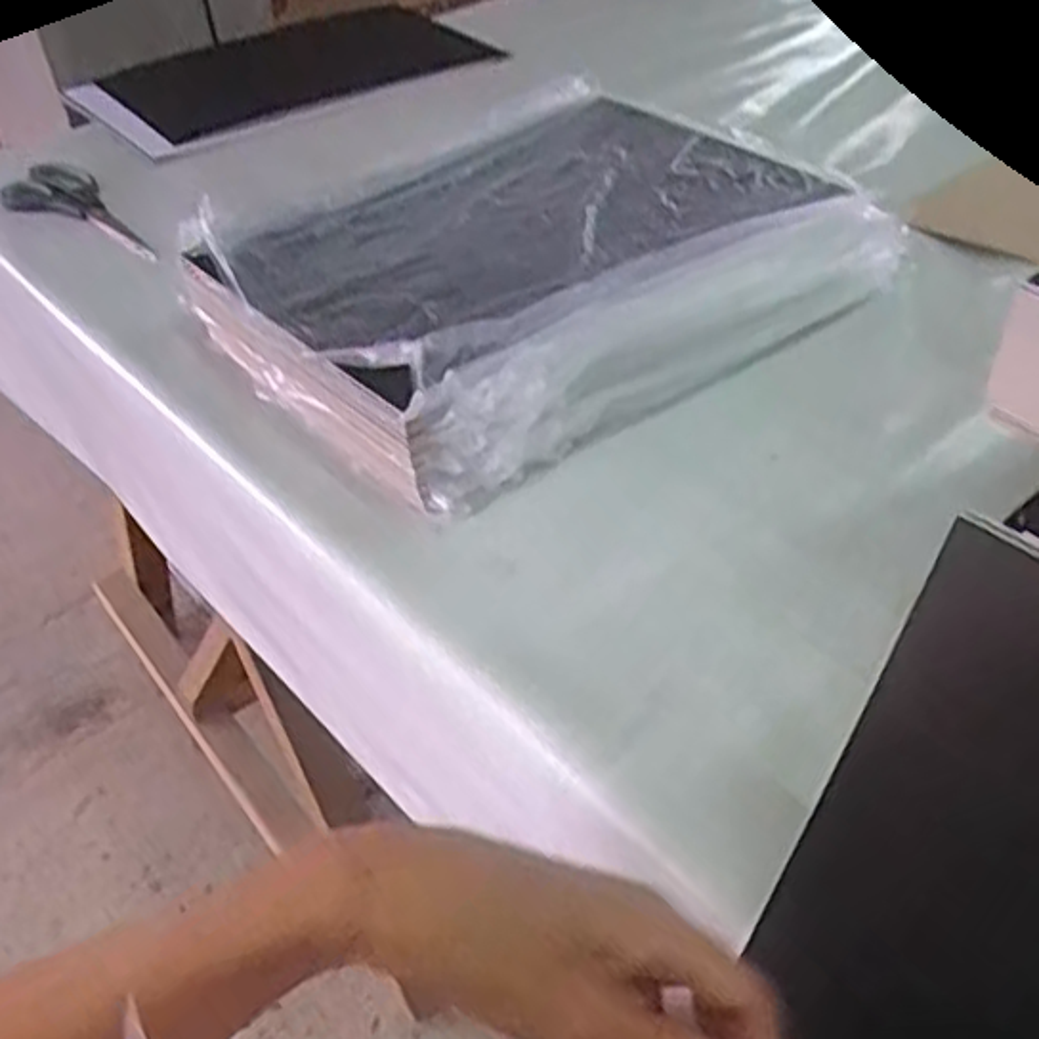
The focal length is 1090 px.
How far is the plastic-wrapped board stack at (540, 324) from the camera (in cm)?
72.5
